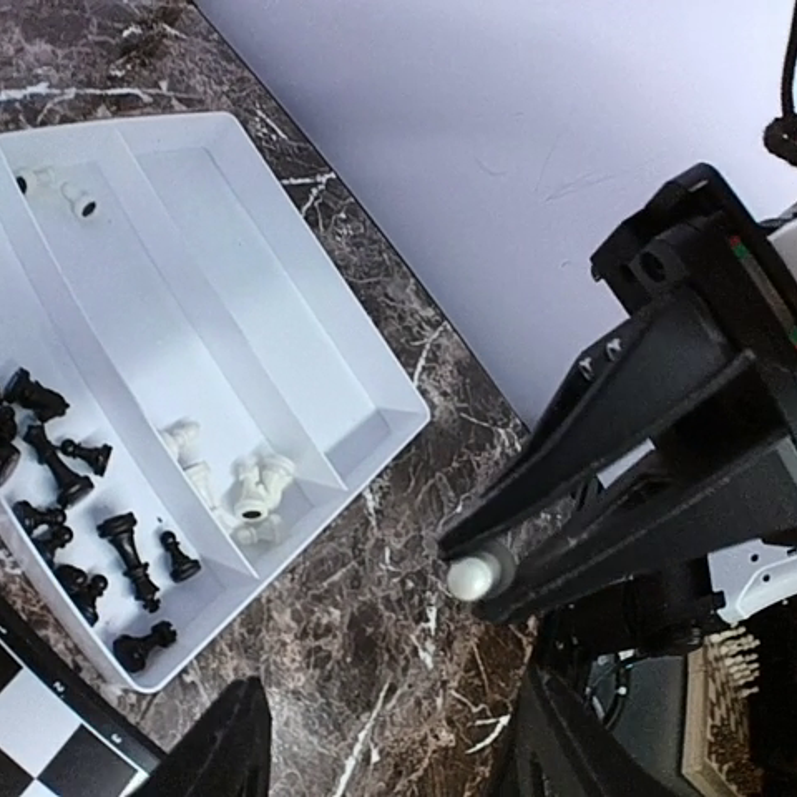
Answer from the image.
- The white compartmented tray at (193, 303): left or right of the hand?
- Left.
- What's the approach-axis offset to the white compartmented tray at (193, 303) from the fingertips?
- Approximately 24.4 cm.
